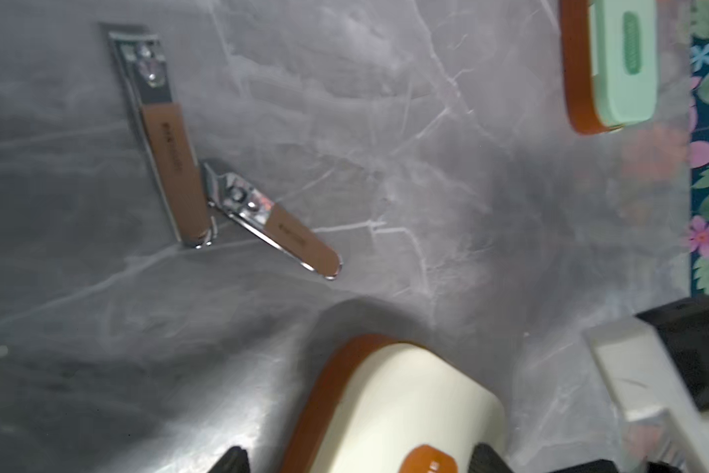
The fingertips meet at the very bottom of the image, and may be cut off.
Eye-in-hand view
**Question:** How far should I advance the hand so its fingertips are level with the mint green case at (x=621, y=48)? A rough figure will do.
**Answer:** The fingertips would draw level with the mint green case at (x=621, y=48) after a forward move of 22 centimeters.

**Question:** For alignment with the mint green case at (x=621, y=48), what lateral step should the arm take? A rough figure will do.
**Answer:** For the fingers to line up with the mint green case at (x=621, y=48), the hand should shift 19 centimeters to the right.

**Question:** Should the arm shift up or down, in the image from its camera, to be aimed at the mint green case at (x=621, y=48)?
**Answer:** To point straight at the mint green case at (x=621, y=48), the robot's hand shifts in its camera picture up.

